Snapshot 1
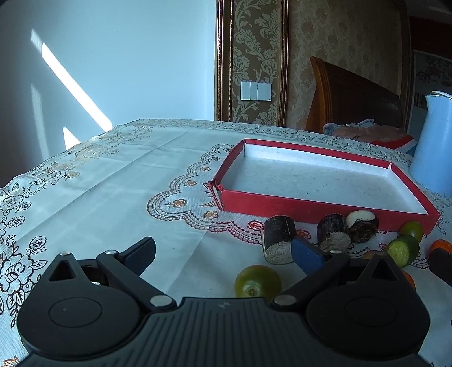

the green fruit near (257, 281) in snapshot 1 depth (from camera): 13.4cm
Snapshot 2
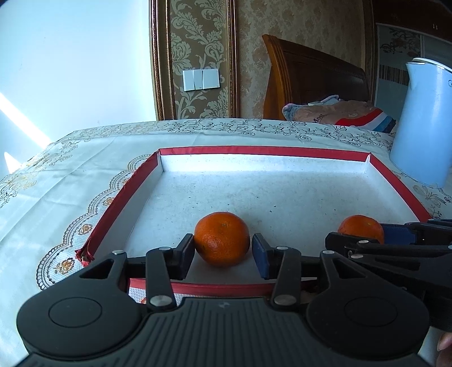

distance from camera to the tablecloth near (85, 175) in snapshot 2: 30.1cm
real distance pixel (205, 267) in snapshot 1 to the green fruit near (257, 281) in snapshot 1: 5.7cm
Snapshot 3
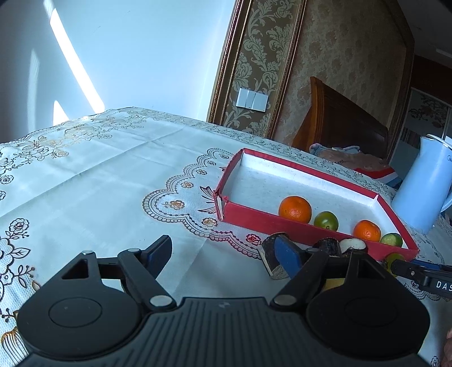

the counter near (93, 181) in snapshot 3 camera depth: 24.7cm
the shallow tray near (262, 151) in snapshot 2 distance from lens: 27.7cm
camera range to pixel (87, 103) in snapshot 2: 64.4cm
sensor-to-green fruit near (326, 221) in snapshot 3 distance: 24.3cm
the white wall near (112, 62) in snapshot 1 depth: 67.4cm
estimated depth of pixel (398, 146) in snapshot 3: 261.4cm
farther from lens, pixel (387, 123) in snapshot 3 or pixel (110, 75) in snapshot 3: pixel (387, 123) in snapshot 3
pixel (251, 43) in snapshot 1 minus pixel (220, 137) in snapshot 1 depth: 29.8cm
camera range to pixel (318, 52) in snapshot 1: 105.4cm
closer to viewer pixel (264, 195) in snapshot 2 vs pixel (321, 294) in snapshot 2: pixel (321, 294) in snapshot 2
